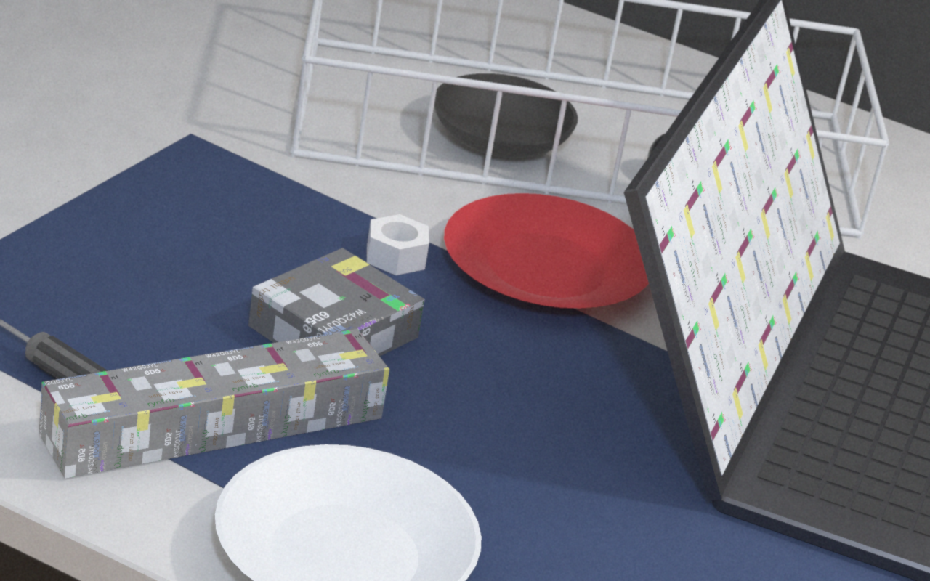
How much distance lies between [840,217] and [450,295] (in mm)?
331

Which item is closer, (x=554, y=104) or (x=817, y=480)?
(x=817, y=480)

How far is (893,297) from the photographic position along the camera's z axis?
1.55 m

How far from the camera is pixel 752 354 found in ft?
4.59

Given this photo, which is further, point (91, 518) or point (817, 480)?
point (817, 480)

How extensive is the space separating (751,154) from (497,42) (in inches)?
16.82

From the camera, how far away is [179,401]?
1287 millimetres

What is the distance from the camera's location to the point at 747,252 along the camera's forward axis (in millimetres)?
1410

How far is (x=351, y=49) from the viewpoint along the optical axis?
1765 mm

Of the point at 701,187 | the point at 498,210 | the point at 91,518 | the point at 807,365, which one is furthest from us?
the point at 498,210

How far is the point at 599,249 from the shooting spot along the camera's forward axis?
5.104 ft

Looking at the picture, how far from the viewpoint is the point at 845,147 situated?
5.681 feet

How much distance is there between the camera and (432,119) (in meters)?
1.69

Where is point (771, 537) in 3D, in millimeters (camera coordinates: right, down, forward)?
(177, 143, 1325)

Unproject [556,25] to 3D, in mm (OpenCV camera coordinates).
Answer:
(70, -202, 1749)

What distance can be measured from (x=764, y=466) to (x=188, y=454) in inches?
13.37

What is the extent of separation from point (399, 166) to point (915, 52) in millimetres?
433

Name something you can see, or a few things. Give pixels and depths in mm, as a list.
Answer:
- bowl (516,118): 1703 mm
- plate (345,518): 1275 mm
